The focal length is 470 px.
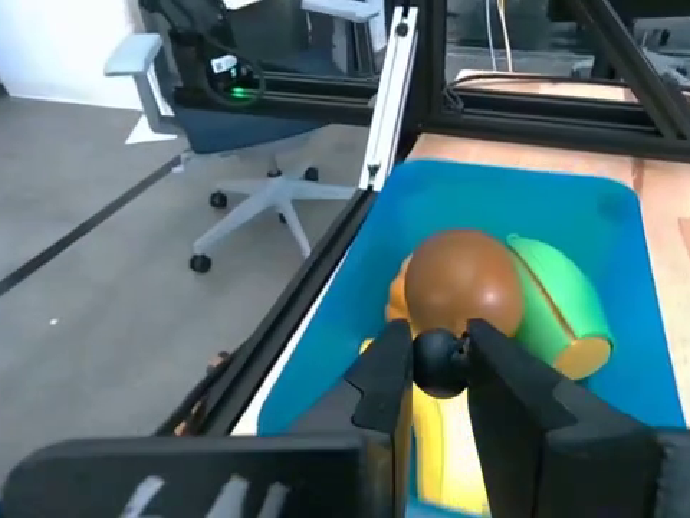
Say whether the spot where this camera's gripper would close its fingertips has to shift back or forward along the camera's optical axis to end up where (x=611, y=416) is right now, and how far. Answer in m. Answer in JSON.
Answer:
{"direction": "back", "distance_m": 0.049}

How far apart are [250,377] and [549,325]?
14.6 cm

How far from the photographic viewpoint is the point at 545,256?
8.53 inches

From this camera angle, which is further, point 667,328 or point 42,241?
point 42,241

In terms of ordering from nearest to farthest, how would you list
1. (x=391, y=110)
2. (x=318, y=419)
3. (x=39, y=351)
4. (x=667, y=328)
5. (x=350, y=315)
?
(x=318, y=419), (x=350, y=315), (x=667, y=328), (x=391, y=110), (x=39, y=351)

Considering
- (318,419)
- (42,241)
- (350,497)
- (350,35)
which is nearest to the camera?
(350,497)

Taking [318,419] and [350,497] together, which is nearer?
[350,497]

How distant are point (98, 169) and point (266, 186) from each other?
1.090 m

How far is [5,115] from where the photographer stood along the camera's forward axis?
298.2cm

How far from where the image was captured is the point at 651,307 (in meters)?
0.165

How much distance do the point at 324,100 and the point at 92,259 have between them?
5.135 feet

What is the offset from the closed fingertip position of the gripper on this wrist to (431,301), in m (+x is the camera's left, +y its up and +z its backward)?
(-0.013, 0.001, -0.079)

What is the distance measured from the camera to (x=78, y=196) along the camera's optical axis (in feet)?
7.029

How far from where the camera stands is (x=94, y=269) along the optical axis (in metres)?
1.720

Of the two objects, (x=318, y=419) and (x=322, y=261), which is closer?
(x=318, y=419)

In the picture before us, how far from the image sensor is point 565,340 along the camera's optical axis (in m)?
0.187

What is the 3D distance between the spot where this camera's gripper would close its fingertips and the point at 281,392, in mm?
66

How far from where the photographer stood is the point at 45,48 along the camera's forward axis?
291.3cm

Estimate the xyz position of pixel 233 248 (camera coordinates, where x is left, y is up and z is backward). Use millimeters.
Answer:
(394, 39, -1731)

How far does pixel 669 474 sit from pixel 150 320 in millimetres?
1595

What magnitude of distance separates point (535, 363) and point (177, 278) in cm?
166.6

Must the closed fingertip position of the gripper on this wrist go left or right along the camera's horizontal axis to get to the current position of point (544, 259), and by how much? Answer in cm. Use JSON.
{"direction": "right", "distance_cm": 7.3}

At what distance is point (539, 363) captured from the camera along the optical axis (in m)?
0.077

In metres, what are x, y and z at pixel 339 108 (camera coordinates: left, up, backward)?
(0.003, 0.148, -0.461)

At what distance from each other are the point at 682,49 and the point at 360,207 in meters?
3.382

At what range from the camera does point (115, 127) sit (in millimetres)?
2711

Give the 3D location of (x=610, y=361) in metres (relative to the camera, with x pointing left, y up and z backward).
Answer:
(-0.114, -0.044, -0.187)
